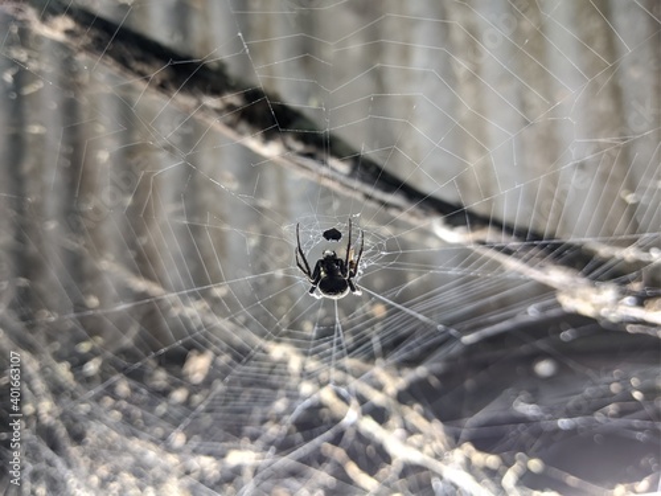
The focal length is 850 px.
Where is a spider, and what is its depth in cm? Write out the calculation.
Location: (332, 270)
Opposite edges: (302, 271), (357, 269)
Span in pixels = sqrt((357 - 302)**2 + (271 - 269)**2) = 55 px
Physical span ~ 1.2 cm
Depth = focal length * physical span / span in pixels = 850 * 1.2 / 55 = 18.5 cm
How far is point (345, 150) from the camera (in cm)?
18.1
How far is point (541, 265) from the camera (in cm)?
18.1
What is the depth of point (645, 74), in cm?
17.5
